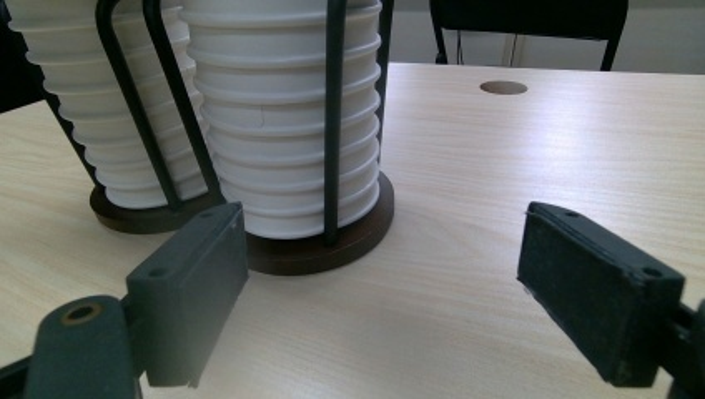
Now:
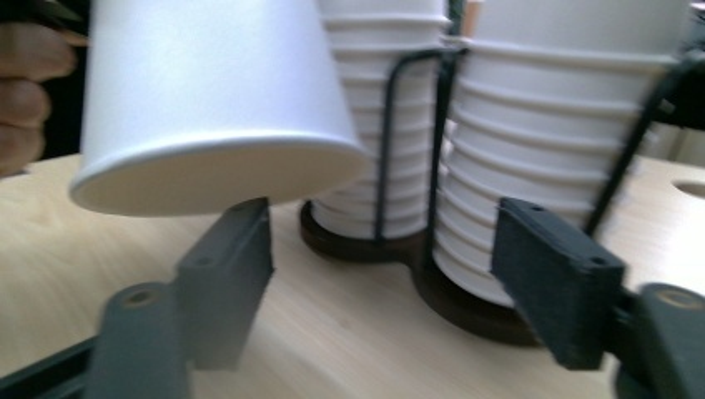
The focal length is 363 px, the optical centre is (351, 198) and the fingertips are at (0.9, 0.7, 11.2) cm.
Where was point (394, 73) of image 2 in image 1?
[104, 19]
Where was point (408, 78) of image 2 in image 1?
[118, 23]
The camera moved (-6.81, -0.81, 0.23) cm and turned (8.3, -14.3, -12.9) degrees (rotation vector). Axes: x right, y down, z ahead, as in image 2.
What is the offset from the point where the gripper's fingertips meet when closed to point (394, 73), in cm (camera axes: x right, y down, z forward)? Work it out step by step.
Match in image 1: (104, 19)
Lens distortion: small
Corrected for the turn = (104, 19) rotated by (-8.3, 14.3, 12.9) degrees = (261, 63)
Disparity in x = 261 - 394 = -133 px
Pixels from centre = 261 - 351 = -90 px
Depth = (focal length * move right - pixels from centre * move ahead) / disparity = (363 * (-6.81) - (-90) * 0.23) / (-133) = (-2472.03 - (-20.7)) / (-133) = -2451.33 / (-133) = 18.4 cm
Right of the camera = (x - centre x) * depth / focal length = (394 - 351) * 18.4 / 363 = 2.2 cm
Down from the camera = (y - centre y) * depth / focal length = (73 - 198) * 18.4 / 363 = -6.3 cm
From the fingertips = (right, down, depth) - fingertips = (2.2, -6.3, 18.4) - (0.9, 0.7, 11.2) = (1.3, -7.0, 7.2) cm
If I closed now, would that point be between the fingertips? no
